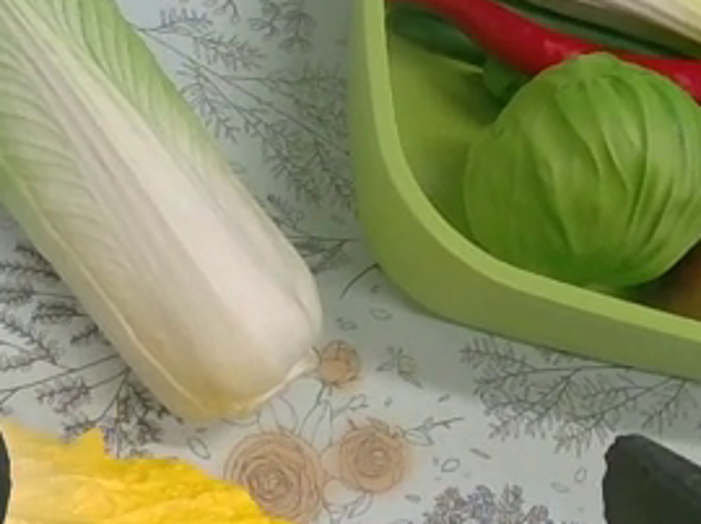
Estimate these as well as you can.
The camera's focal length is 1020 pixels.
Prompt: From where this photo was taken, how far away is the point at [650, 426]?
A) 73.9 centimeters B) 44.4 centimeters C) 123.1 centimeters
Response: B)

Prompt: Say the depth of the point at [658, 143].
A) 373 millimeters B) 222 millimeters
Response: A)

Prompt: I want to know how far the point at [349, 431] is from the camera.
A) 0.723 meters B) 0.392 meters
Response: B)

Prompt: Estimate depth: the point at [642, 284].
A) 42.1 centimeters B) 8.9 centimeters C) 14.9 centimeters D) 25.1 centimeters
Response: A)

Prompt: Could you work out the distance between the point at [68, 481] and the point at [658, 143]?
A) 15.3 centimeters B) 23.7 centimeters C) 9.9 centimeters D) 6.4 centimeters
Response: B)

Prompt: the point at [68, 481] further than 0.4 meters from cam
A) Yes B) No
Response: B)

